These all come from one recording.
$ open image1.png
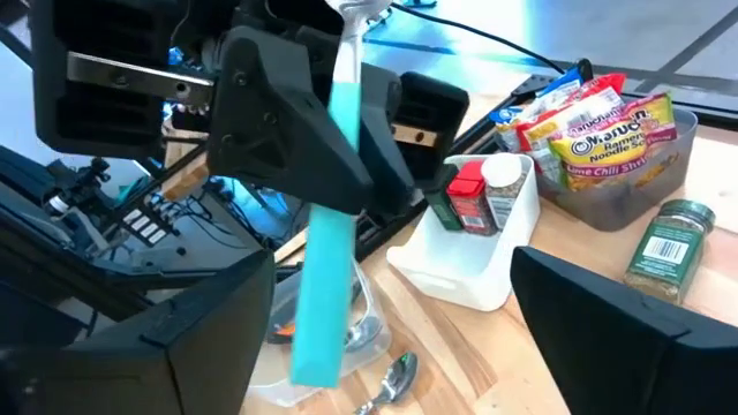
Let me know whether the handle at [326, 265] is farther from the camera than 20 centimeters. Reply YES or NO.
NO

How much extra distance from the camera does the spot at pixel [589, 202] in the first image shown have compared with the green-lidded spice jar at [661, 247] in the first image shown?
Around 7.7 centimeters deeper.

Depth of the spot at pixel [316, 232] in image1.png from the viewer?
Depth: 13.0 centimeters.

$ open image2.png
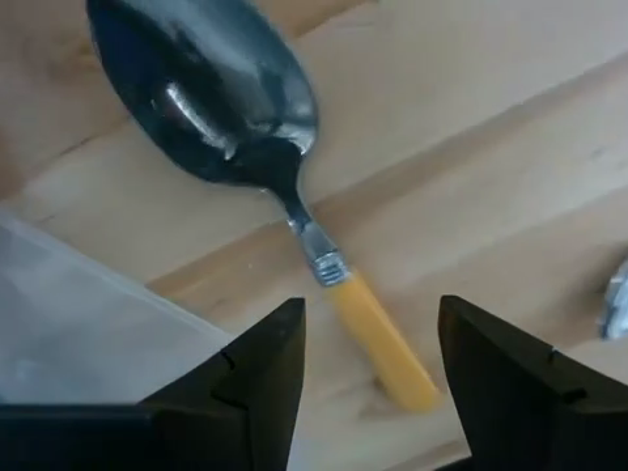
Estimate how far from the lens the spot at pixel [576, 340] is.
I'd estimate 18.5 centimeters.

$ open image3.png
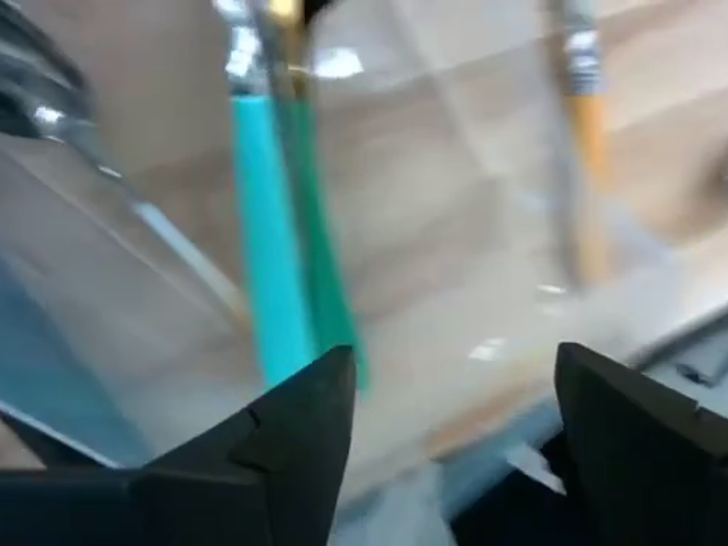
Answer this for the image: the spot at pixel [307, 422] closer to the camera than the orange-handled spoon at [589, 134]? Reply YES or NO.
YES

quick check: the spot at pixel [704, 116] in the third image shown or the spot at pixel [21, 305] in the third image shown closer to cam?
The spot at pixel [21, 305] in the third image shown, it seems.

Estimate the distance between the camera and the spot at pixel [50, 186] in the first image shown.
127.5 centimeters, roughly.

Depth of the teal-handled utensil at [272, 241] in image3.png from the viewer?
Roughly 16.1 centimeters from the viewpoint.

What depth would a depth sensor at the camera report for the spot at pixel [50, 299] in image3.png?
Somewhere near 17.2 centimeters.

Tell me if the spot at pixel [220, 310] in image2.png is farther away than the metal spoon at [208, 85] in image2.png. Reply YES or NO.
YES

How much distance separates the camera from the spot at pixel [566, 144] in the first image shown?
It's roughly 41.9 centimeters from the lens.

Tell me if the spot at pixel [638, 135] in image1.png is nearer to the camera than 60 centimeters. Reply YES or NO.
YES

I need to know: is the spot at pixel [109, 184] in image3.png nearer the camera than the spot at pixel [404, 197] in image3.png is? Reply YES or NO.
YES

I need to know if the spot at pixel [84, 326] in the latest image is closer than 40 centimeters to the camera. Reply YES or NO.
YES

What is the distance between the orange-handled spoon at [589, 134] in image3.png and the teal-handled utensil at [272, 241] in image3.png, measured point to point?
It's about 13.5 centimeters.

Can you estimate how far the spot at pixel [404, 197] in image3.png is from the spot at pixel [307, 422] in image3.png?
About 13.1 centimeters apart.

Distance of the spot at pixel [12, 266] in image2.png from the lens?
That's 13.3 centimeters.

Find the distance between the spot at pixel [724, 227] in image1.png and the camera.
Approximately 37.8 centimeters.

